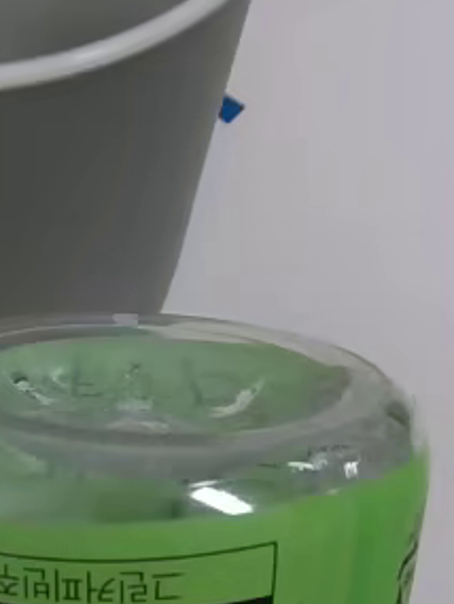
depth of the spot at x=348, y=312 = 44.5 centimetres.
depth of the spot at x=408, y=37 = 56.3 centimetres.
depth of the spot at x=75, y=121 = 22.9 centimetres.
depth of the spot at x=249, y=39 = 54.8 centimetres.
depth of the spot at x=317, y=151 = 50.2 centimetres.
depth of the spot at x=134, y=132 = 25.2 centimetres.
